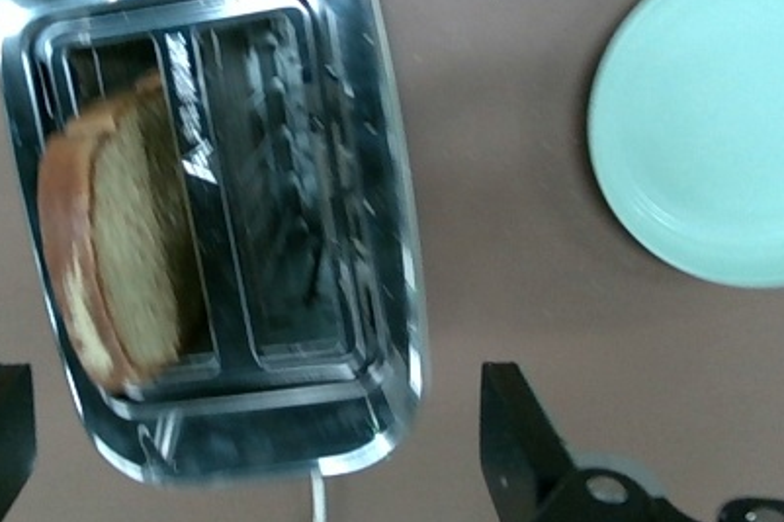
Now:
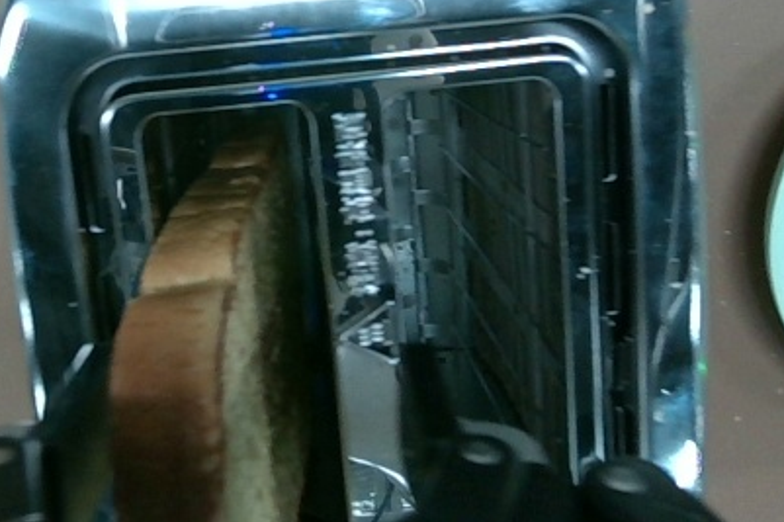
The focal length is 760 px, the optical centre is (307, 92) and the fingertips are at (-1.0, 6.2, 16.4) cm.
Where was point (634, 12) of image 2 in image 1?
out of view
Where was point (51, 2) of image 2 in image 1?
out of view
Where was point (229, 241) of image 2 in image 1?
[115, 111]
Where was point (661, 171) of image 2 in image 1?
[352, 61]
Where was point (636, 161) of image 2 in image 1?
[337, 57]
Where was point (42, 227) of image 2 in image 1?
[19, 111]
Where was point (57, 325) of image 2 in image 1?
[32, 167]
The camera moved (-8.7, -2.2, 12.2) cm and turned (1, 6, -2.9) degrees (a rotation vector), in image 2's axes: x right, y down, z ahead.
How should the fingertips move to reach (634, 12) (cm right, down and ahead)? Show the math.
In image 1: out of view, so can't triangulate
Depth by eye ≈ 15.6 cm
Right of the camera = (x − centre x) × depth / focal length = (634 − 307) × 15.6 / 760 = 6.7 cm
Down from the camera = (y − centre y) × depth / focal length = (12 − 92) × 15.6 / 760 = -1.6 cm
From the fingertips = (right, down, depth) − fingertips = (6.7, -1.6, 15.6) − (-1.0, 6.2, 16.4) = (7.7, -7.8, -0.8) cm
Is that point where the fingertips would close? no
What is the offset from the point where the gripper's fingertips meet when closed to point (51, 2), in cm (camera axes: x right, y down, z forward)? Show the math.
In image 1: out of view, so can't triangulate
Depth by eye ≈ 15.2 cm
Right of the camera = (x − centre x) × depth / focal length = (51 − 307) × 15.2 / 760 = -5.1 cm
Down from the camera = (y − centre y) × depth / focal length = (2 − 92) × 15.2 / 760 = -1.8 cm
From the fingertips = (right, down, depth) − fingertips = (-5.1, -1.8, 15.2) − (-1.0, 6.2, 16.4) = (-4.1, -8.0, -1.2) cm
Is that point where the fingertips would close? no
